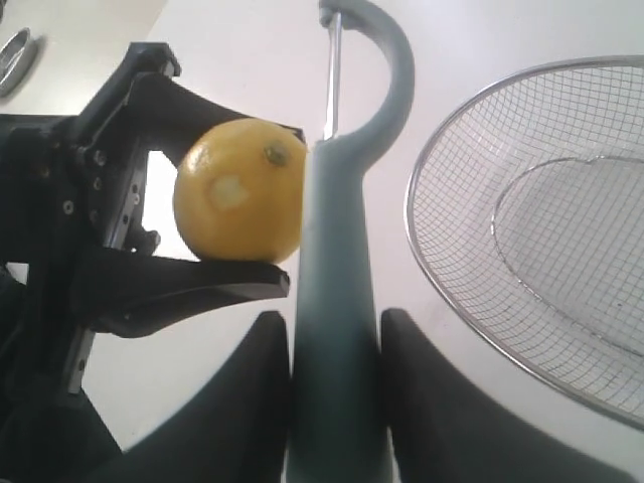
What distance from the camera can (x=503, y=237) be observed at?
0.402 metres

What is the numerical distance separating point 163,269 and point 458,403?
0.413 ft

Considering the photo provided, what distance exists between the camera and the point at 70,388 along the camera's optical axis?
0.595 feet

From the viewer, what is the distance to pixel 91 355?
64.2cm

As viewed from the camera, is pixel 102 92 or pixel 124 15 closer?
pixel 102 92

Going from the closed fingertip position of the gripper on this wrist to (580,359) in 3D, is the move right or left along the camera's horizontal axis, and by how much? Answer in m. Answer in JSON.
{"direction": "right", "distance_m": 0.174}

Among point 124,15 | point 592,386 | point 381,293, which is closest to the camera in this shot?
point 592,386

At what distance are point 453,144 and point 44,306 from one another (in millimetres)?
345

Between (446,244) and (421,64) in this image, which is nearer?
(446,244)

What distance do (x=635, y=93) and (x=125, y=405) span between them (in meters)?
0.581

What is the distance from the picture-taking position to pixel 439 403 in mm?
75

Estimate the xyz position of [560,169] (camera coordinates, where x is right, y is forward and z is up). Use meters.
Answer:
(0.191, 0.398, 0.040)

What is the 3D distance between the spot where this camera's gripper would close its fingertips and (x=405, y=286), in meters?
0.321

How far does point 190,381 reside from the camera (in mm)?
529

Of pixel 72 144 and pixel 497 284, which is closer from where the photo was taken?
pixel 72 144

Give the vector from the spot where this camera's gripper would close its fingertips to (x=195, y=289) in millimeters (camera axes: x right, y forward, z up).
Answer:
(-45, 53, 9)

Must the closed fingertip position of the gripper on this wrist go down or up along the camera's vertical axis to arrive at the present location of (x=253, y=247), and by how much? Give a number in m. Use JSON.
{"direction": "up", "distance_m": 0.024}

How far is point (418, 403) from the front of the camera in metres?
0.076

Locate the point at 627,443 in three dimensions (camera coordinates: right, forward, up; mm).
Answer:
(191, 311, -140)

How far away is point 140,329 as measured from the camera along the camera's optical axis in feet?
0.624

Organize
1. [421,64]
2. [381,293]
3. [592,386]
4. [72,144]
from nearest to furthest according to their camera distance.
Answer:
[72,144] → [592,386] → [381,293] → [421,64]

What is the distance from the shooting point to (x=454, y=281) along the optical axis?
40.8 centimetres

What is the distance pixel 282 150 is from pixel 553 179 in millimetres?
302

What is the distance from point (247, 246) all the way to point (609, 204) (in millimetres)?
310

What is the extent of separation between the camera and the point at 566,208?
0.385m

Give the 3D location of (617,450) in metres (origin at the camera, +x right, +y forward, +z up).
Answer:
(0.186, 0.313, -0.145)

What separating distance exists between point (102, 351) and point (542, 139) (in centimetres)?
56.1
